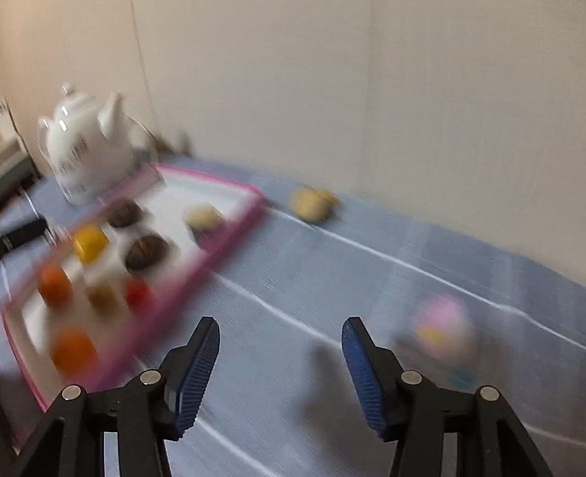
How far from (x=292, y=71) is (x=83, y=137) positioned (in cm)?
31.4

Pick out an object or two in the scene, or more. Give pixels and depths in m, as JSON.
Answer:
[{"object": "white ceramic kettle", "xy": [85, 146], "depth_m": 0.320}, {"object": "pink printed motif", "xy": [444, 331], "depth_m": 0.199}]

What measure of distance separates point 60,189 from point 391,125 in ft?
1.98

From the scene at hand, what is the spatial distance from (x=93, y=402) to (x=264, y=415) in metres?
0.13

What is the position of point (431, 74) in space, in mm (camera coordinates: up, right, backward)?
(155, 132, -211)

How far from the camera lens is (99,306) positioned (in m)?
0.23

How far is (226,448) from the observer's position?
143mm

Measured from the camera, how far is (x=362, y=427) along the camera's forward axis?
0.498 feet

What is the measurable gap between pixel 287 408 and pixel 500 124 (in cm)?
30.3

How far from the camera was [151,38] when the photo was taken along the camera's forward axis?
0.33 meters

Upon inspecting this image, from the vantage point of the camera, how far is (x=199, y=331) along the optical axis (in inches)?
4.03

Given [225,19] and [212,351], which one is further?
[225,19]

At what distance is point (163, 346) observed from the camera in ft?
0.65

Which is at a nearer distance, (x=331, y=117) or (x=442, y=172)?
(x=442, y=172)

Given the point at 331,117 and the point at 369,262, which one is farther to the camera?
the point at 331,117

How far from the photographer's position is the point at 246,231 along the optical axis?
0.973 feet

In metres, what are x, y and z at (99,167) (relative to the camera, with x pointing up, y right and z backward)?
(0.113, -0.299, -0.352)

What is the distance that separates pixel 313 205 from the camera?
0.921 ft
